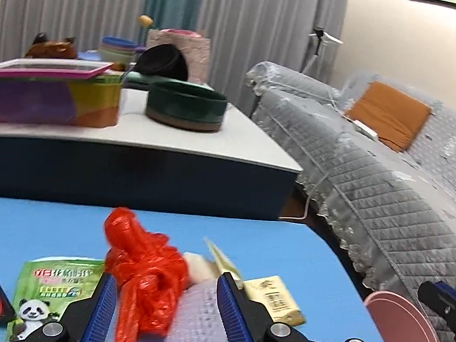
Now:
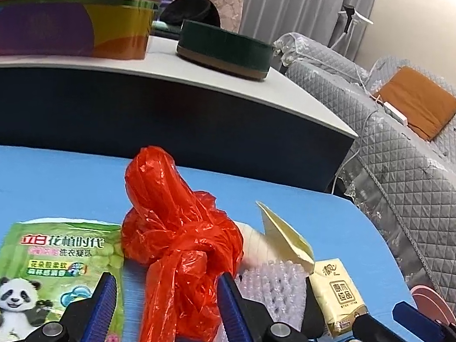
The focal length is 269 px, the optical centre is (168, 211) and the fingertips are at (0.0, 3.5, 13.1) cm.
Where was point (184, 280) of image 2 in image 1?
[142, 293]
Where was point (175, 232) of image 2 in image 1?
[137, 263]
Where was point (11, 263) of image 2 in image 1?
[27, 289]
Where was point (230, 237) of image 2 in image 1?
[176, 265]
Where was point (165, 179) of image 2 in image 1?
[129, 229]
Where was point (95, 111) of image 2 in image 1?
[79, 171]
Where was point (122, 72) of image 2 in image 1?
[97, 141]
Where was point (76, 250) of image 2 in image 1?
[73, 279]
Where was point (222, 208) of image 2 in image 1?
[174, 245]
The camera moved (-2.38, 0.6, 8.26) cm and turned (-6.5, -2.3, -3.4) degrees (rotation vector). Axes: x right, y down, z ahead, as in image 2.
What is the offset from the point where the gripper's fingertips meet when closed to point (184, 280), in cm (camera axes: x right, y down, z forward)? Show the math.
In image 1: (142, 293)
Lens distortion: too large to triangulate
Depth ≈ 13.3 cm
Right of the camera = (x − centre x) × depth / focal length = (184 − 168) × 13.3 / 269 = 0.8 cm
Down from the camera = (y − centre y) × depth / focal length = (280 − 211) × 13.3 / 269 = 3.4 cm
From the fingertips = (right, down, depth) − fingertips = (0.8, 3.4, 13.3) − (0.0, 3.5, 13.1) = (0.8, -0.1, 0.2) cm
If I closed now, would that point be between the fingertips? yes
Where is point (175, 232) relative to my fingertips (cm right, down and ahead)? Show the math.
In image 1: (137, 263)
Lens distortion: small
Corrected for the turn = (137, 263) rotated by (6.5, 2.3, 3.4) degrees = (146, 230)
Shift in x = 146 − 175 = -29 px
Pixels from centre = 146 − 168 = -22 px
Depth = (focal length × move right − pixels from centre × move ahead) / shift = (269 × (-2.38) − (-22) × 8.26) / (-29) = (-640.22 − (-181.72)) / (-29) = -458.5 / (-29) = 15.8 cm
Right of the camera = (x − centre x) × depth / focal length = (175 − 168) × 15.8 / 269 = 0.4 cm
Down from the camera = (y − centre y) × depth / focal length = (232 − 211) × 15.8 / 269 = 1.2 cm
From the fingertips = (right, down, depth) − fingertips = (0.4, 1.2, 15.8) − (0.0, 3.5, 13.1) = (0.4, -2.3, 2.7) cm
If I closed now, would that point be between the fingertips? no
